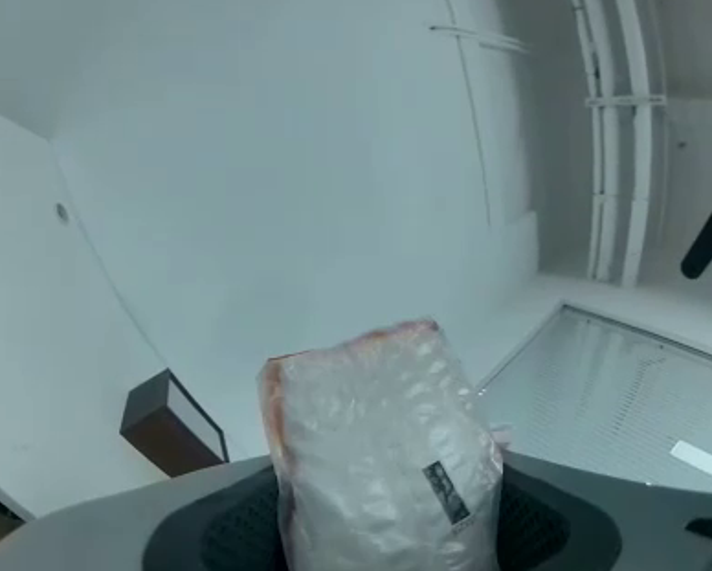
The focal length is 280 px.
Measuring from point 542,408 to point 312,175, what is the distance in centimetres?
114.6

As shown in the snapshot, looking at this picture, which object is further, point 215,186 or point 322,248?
point 322,248

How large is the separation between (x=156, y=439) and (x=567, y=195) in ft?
7.586

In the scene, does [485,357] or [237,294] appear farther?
[485,357]

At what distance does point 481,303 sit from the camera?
1332mm

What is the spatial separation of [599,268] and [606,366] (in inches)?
32.10

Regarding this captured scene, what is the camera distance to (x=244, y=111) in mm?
696

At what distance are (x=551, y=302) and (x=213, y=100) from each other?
1.703 meters

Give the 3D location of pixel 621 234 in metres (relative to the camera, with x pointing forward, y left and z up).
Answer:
(1.202, -1.514, 0.341)

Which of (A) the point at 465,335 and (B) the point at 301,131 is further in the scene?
(A) the point at 465,335

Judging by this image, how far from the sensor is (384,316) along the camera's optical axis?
1070mm

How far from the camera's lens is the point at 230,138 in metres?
0.700

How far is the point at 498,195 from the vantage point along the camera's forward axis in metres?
1.235

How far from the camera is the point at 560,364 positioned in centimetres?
98.0

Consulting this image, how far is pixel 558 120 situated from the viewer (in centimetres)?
138.7

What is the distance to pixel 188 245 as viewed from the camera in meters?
0.712

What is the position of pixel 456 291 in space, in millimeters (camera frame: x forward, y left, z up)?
(1224, -459, -21)
